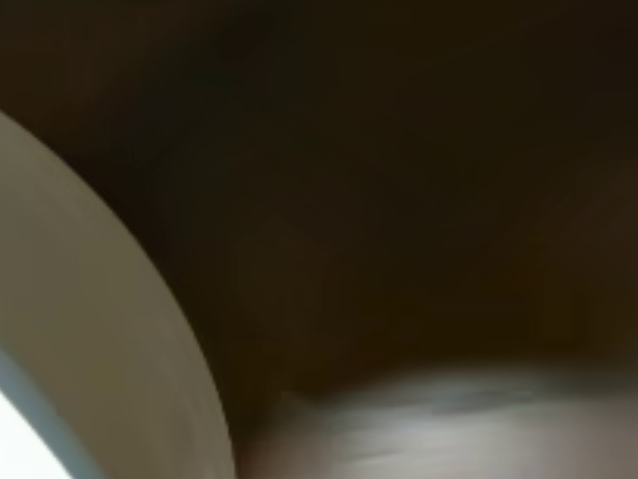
Query: What depth would a depth sensor at the camera report for the point at column 545, row 161? A rough figure will do.
Result: I'd say 10 centimeters.
Query: Find the depth of the point at column 358, row 248. A rough figure will do.
Result: 10 centimeters, roughly.
Query: Checking: how far is the point at column 358, row 248 from the point at column 95, row 36? A rough figure will do.
Result: Somewhere around 3 centimeters.
Query: the depth at the point at column 279, row 189? A rough figure will do.
Result: I'd say 10 centimeters.
Query: If I'm looking through this camera, how far away is the point at column 195, row 154? A rough figure will do.
Result: Its depth is about 10 centimeters.
Query: Need depth of the point at column 342, row 70 from the camera. A rough figure will do.
Result: 10 centimeters.
Query: How far does the point at column 308, row 392 sit from the point at column 545, row 161? A rough figure will do.
Result: roughly 4 centimeters
